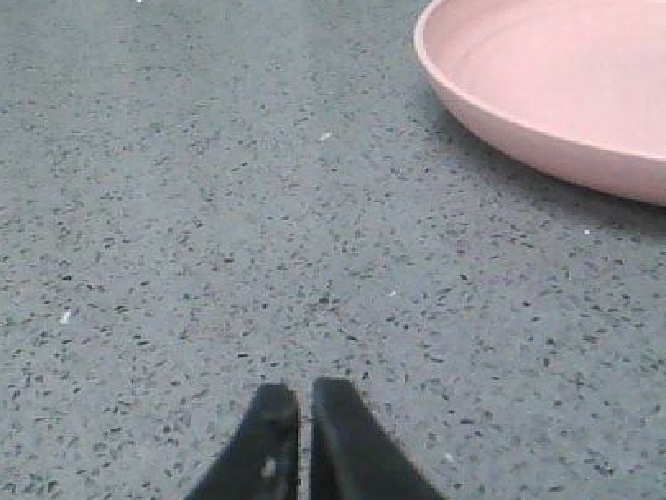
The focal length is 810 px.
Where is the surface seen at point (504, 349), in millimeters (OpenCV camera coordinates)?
(42, 24, 200)

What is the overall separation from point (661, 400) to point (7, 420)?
14.8 cm

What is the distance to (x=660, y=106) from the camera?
296 mm

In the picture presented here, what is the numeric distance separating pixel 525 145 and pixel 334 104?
10.0cm

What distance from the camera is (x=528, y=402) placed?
7.29 inches

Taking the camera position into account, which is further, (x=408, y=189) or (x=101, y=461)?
(x=408, y=189)

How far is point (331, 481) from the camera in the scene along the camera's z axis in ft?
0.285

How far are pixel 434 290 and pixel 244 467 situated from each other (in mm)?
140

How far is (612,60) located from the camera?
32.9 cm

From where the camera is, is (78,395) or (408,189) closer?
(78,395)

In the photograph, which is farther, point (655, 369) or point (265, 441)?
point (655, 369)

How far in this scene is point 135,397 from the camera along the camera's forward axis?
0.191m

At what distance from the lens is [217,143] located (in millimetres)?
297

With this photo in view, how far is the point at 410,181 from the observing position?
10.52 inches

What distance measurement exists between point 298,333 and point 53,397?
0.062m

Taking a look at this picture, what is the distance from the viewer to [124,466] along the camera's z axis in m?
0.174

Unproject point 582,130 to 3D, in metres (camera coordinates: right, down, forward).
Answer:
(0.085, -0.041, 0.282)

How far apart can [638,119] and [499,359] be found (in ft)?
0.438

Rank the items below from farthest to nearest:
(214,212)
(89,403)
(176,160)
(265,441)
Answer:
(176,160)
(214,212)
(89,403)
(265,441)

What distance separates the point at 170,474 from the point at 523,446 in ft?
0.247

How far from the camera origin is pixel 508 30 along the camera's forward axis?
34.4 cm

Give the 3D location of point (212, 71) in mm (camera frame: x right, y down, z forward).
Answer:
(-53, -79, 355)

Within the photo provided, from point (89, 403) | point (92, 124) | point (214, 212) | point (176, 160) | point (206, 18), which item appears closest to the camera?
point (89, 403)
